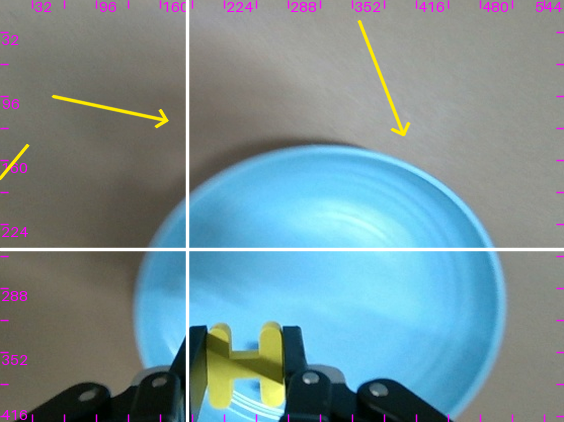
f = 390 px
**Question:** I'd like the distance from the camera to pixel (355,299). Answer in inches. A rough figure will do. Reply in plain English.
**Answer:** I'd estimate 9 inches.

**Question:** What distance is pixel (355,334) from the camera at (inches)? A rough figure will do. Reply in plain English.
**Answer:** Close to 9 inches.

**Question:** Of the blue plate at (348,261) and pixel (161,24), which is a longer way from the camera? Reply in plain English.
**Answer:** The blue plate at (348,261) is further.

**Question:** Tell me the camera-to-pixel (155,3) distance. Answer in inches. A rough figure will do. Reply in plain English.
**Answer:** Approximately 7 inches.

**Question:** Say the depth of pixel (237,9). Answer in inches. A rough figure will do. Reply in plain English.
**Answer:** It's about 7 inches away.

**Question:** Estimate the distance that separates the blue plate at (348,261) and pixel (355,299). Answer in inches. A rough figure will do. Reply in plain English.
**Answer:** 1 inch or so.

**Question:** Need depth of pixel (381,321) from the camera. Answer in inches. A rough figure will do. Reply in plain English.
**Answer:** It's about 9 inches away.

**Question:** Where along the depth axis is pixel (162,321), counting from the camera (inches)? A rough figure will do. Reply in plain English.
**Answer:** 9 inches.

